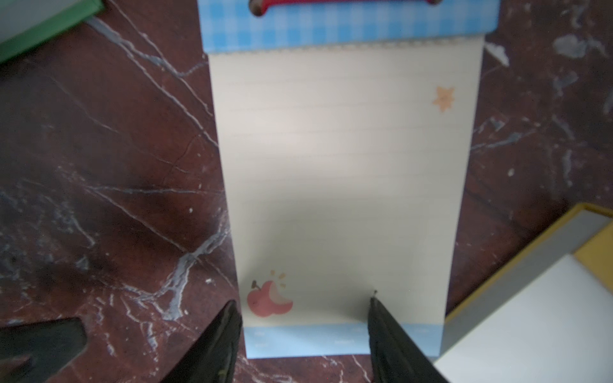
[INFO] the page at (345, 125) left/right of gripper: Right
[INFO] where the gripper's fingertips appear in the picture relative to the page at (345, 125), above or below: Below
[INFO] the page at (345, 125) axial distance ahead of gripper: 1.7 cm
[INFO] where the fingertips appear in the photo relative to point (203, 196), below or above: Below
